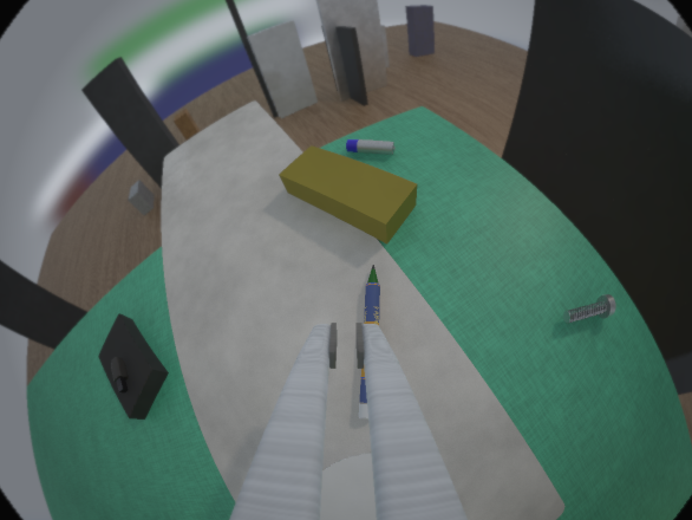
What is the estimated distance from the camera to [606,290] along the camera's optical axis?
0.468 ft

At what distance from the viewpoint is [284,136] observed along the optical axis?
1.006ft

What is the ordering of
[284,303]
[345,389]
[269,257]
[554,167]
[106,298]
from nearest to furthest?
[345,389]
[284,303]
[269,257]
[106,298]
[554,167]

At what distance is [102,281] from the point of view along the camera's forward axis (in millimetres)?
1494

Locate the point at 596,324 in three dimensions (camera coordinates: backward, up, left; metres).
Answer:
(-0.134, -0.052, -0.204)

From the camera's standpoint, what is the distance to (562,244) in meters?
0.172

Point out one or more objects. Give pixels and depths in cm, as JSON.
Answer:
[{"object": "bolt", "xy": [587, 311], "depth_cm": 12.9}, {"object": "box", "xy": [137, 365], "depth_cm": 16.4}, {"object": "block", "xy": [351, 192], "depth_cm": 19.9}, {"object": "pen", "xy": [369, 318], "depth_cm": 16.6}, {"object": "battery", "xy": [370, 147], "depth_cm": 24.8}]

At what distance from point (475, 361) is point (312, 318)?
119mm

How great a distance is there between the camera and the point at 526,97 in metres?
0.358

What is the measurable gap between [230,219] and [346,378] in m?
0.194

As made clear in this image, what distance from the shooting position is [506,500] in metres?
0.093

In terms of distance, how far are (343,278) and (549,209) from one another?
0.207m

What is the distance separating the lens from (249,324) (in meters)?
0.189

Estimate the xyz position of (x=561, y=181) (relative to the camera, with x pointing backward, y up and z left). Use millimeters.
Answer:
(-393, 168, -455)

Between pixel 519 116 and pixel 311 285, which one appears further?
pixel 519 116

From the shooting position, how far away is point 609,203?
29.6 centimetres

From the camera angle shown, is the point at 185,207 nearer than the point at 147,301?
No

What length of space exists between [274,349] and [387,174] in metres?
0.163
